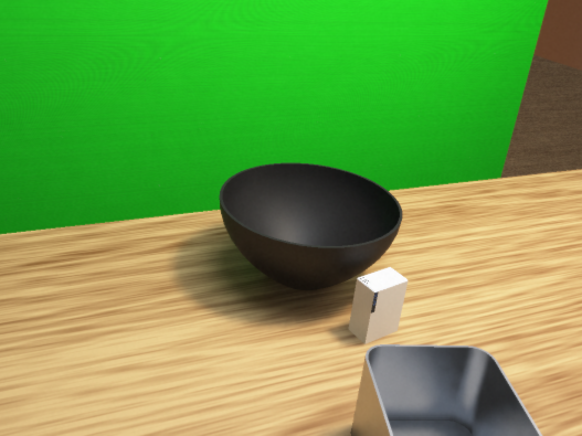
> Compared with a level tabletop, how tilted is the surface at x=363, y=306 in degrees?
90°
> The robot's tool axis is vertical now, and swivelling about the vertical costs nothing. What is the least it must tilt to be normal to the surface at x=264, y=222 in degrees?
49°
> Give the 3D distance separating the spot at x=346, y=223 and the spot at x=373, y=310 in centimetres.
14.7 centimeters
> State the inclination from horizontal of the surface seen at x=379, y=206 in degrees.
73°
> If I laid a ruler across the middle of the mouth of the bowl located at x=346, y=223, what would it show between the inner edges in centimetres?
16.6 centimeters
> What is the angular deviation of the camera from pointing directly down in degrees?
62°
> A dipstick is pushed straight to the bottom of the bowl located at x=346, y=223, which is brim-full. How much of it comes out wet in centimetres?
7.5 centimeters
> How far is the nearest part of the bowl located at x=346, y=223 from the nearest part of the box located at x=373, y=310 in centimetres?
1.1 centimeters
